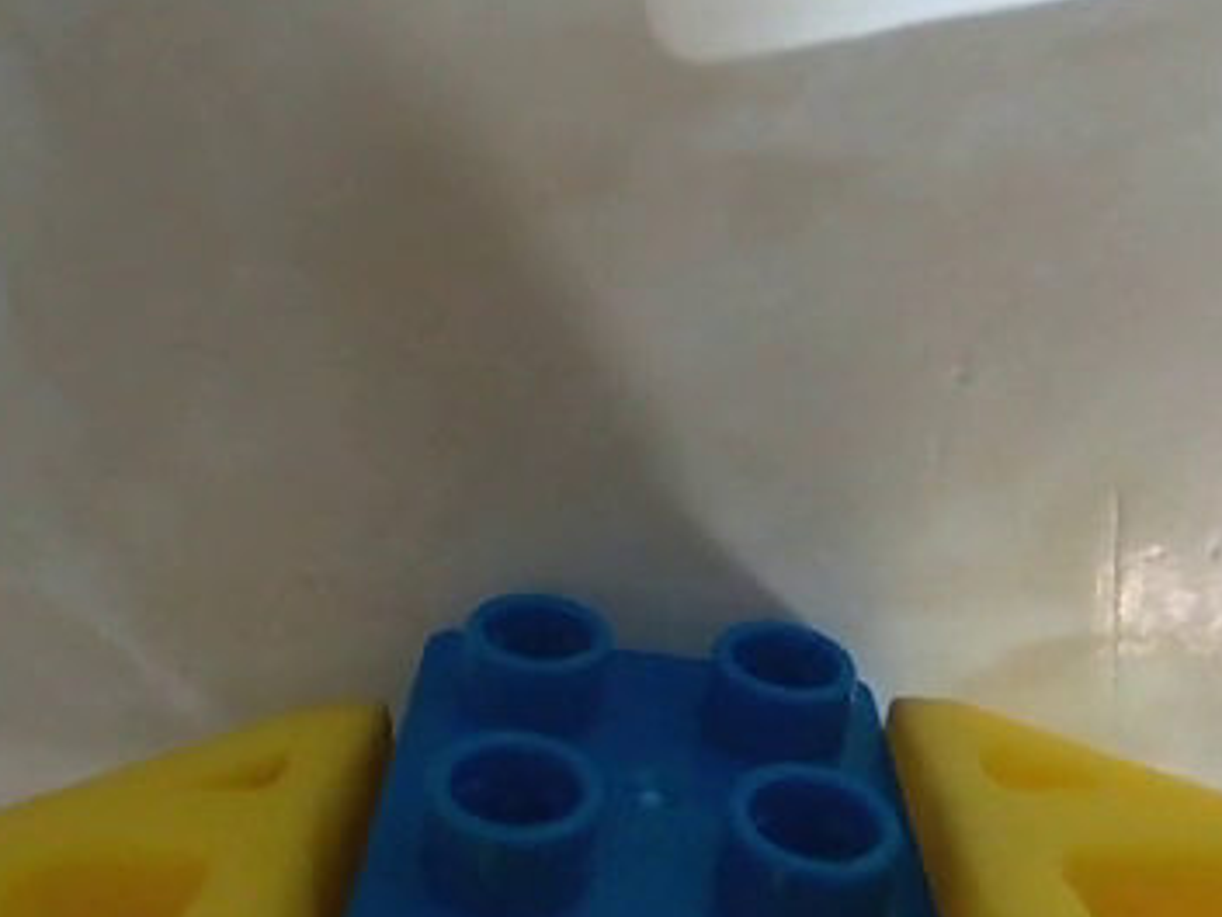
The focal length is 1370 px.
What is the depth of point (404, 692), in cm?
9.8
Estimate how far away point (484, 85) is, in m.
0.085
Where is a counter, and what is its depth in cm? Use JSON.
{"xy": [60, 123], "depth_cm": 8.7}
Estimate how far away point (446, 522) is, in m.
0.094
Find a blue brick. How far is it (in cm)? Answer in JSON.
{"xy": [647, 866], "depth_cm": 7.6}
